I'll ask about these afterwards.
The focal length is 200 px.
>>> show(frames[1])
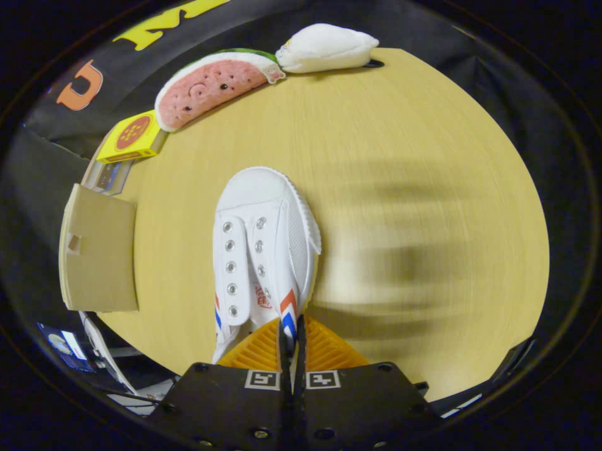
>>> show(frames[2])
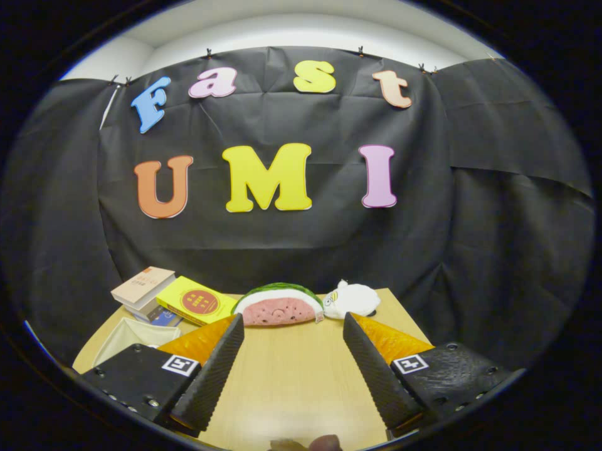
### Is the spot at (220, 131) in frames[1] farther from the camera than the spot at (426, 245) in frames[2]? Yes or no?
No

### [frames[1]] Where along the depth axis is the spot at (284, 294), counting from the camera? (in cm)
12.1

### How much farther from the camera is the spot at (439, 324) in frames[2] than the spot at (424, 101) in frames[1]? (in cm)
65.2

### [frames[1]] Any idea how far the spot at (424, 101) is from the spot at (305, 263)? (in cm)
28.8

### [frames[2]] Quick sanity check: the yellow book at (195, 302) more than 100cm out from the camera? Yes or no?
No

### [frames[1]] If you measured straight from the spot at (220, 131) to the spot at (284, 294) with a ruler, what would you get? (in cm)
32.9

